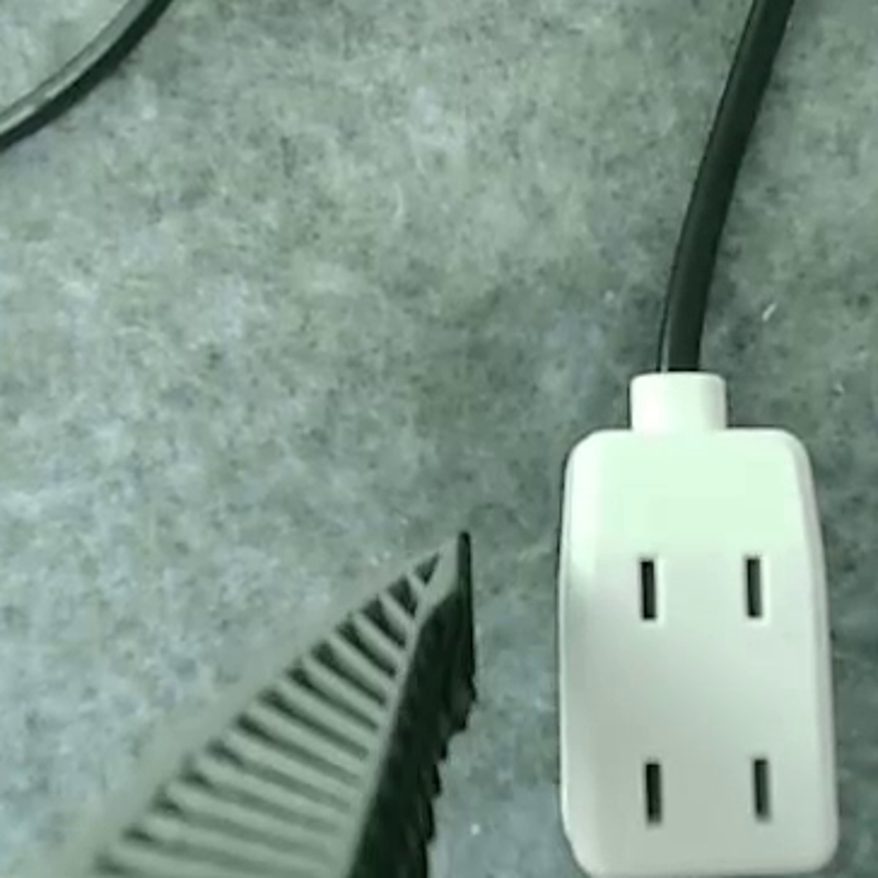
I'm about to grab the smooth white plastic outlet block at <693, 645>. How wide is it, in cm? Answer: 2.7 cm
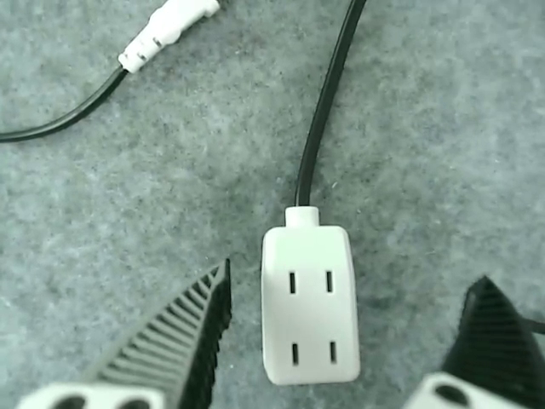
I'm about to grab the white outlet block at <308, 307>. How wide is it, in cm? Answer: 2.7 cm
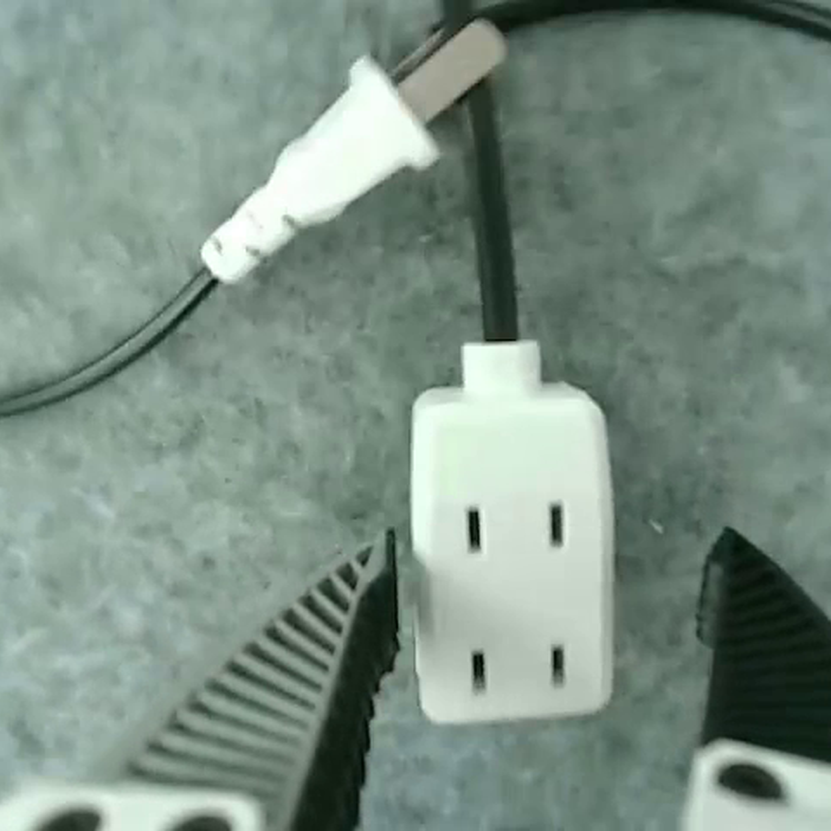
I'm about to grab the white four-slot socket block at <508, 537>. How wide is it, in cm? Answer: 3.1 cm
